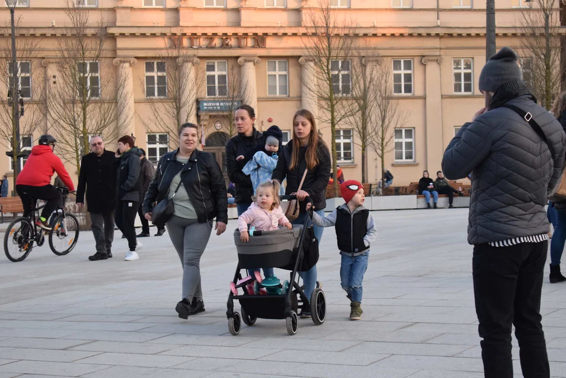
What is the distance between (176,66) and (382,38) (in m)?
12.4

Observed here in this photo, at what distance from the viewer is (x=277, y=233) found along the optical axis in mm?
6887

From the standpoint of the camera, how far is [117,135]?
146 ft

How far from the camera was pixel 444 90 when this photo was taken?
49.5 meters

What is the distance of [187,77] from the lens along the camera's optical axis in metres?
45.2

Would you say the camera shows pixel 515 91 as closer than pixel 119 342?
Yes

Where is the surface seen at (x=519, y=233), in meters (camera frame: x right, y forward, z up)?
(1.21, 4.24, -0.23)

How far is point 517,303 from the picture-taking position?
4387 millimetres

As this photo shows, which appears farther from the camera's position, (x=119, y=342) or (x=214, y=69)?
(x=214, y=69)

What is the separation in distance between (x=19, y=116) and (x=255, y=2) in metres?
21.0

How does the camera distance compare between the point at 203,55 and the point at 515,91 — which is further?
the point at 203,55

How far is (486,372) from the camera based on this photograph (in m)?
4.28

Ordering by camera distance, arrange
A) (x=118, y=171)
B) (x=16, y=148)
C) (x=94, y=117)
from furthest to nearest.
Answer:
(x=94, y=117), (x=16, y=148), (x=118, y=171)

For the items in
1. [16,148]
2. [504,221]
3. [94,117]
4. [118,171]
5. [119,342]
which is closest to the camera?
[504,221]

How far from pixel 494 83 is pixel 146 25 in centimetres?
4289

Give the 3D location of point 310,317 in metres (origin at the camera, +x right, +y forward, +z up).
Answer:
(0.26, 7.71, -1.19)

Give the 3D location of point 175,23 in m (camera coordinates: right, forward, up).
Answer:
(-6.02, 46.31, 9.26)

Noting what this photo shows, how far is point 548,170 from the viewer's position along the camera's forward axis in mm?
4406

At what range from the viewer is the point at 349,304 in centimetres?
835

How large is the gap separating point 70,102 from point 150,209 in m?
31.8

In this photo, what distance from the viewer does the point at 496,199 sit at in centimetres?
431

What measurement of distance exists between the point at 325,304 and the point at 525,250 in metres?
3.34

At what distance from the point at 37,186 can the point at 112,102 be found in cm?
2973
